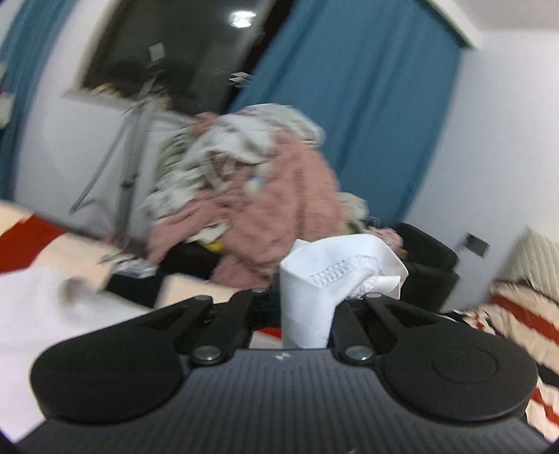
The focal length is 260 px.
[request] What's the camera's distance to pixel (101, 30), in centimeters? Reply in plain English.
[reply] From where the picture was taken, pixel (101, 30) is about 94.8cm away.
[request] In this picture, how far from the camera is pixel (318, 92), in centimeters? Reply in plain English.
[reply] Pixel (318, 92) appears at a camera distance of 136.7cm.
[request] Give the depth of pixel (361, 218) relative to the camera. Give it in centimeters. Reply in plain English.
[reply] Pixel (361, 218) is at a depth of 141.4cm.
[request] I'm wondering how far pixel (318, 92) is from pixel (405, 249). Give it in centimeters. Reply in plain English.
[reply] The distance from pixel (405, 249) to pixel (318, 92) is 112.6cm.
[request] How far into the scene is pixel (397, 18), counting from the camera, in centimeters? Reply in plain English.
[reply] From the viewpoint of this photo, pixel (397, 18) is 126.8cm away.
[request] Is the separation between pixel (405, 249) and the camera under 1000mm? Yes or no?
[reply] No
